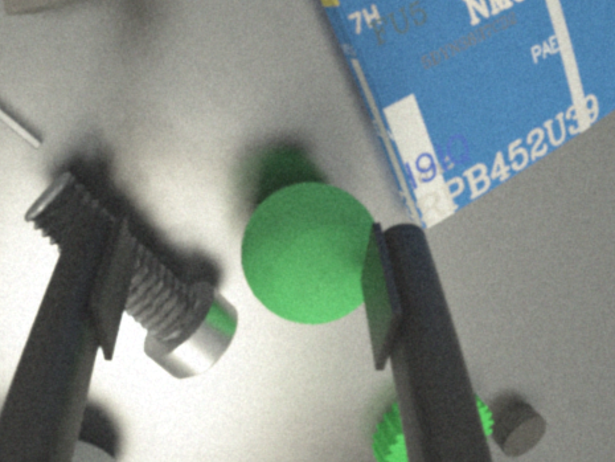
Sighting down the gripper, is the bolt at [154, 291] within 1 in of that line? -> No.
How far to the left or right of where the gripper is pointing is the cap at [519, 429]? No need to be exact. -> 13 cm right.
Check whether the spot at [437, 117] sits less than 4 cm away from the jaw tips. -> No.
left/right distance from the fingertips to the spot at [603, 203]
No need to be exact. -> 16 cm right.
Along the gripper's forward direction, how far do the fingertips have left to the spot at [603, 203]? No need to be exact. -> 7 cm.
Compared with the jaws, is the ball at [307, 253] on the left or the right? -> Right.
